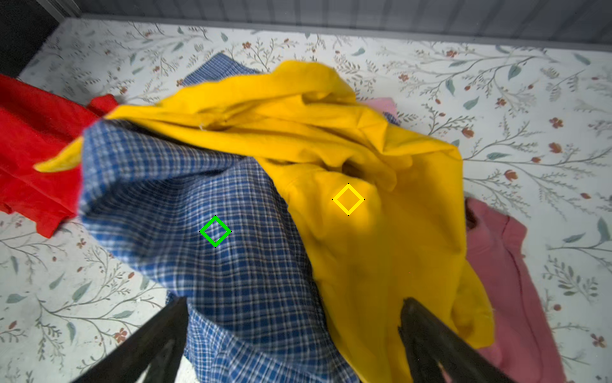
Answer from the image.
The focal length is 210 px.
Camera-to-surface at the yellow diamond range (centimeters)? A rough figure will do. 12 cm
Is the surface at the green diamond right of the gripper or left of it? left
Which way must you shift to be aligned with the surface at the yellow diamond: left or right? right
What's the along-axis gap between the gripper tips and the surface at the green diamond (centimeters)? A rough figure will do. 4 cm
